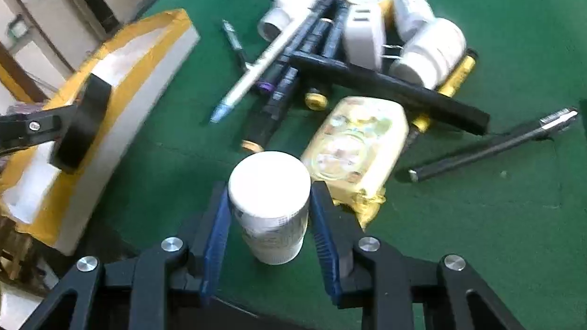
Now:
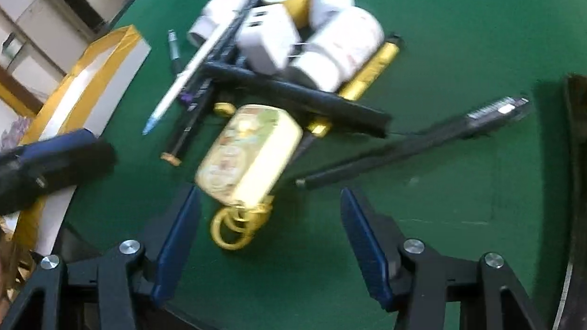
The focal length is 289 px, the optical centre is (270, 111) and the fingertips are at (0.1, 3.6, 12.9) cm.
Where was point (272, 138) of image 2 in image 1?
[391, 129]
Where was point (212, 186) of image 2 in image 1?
[326, 174]
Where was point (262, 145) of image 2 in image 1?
[383, 135]
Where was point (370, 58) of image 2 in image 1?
[455, 66]
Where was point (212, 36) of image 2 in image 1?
[286, 29]
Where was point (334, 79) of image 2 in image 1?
[433, 80]
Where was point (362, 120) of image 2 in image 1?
[468, 118]
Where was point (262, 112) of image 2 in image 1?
[372, 104]
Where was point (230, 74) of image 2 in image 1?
[325, 66]
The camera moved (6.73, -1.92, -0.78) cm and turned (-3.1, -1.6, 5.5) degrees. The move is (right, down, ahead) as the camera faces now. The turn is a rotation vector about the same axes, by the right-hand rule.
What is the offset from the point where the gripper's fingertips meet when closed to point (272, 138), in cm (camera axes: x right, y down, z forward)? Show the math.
Match in image 1: (391, 129)
Lens distortion: small
With the camera's turn undone = (391, 129) rotated by (3.1, 1.6, -5.5) degrees = (401, 101)
Parallax in x = 401 - 272 = 129 px
Pixels from centre = 401 - 270 = 131 px
Depth = (focal length * move right - pixels from centre * move ahead) / parallax = (289 * 6.73 - 131 * (-0.78)) / 129 = (1944.97 - (-102.18)) / 129 = 2047.15 / 129 = 15.9 cm
Right of the camera = (x - centre x) * depth / focal length = (272 - 270) * 15.9 / 289 = 0.1 cm
Down from the camera = (y - centre y) * depth / focal length = (138 - 111) * 15.9 / 289 = 1.5 cm
From the fingertips = (right, down, depth) - fingertips = (0.1, 1.5, 15.9) - (0.1, 3.6, 12.9) = (0.0, -2.1, 3.0) cm
Would the fingertips close on that exact spot? no
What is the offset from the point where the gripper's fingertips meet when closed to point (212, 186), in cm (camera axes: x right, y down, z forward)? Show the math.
Match in image 1: (326, 174)
Lens distortion: small
With the camera's turn undone = (326, 174) rotated by (3.1, 1.6, -5.5) degrees = (339, 152)
Parallax in x = 339 - 212 = 127 px
Pixels from centre = 339 - 270 = 69 px
Depth = (focal length * move right - pixels from centre * move ahead) / parallax = (289 * 6.73 - 69 * (-0.78)) / 127 = (1944.97 - (-53.82)) / 127 = 1998.79 / 127 = 15.7 cm
Right of the camera: about -3.3 cm
Down from the camera: about 4.2 cm
From the fingertips = (right, down, depth) - fingertips = (-3.3, 4.2, 15.7) - (0.1, 3.6, 12.9) = (-3.4, 0.6, 2.8) cm
Would the fingertips close on that exact spot? no
